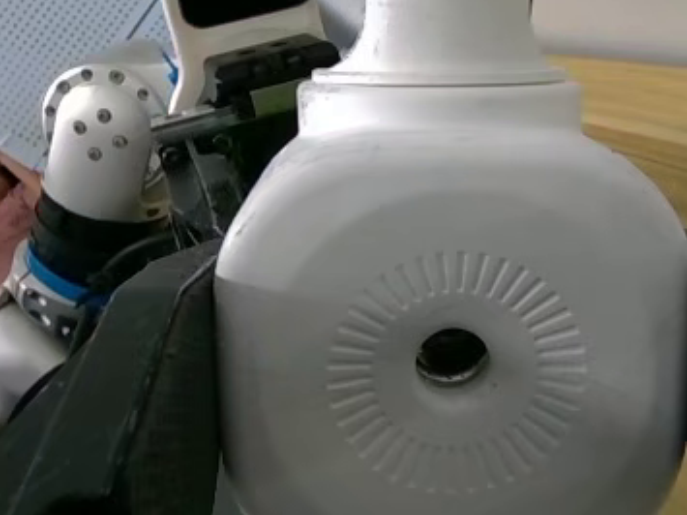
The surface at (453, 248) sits 8.4 centimetres from the camera.
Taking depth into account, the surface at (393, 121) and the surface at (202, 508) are 4.8 centimetres apart.
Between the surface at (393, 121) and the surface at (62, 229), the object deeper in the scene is the surface at (62, 229).
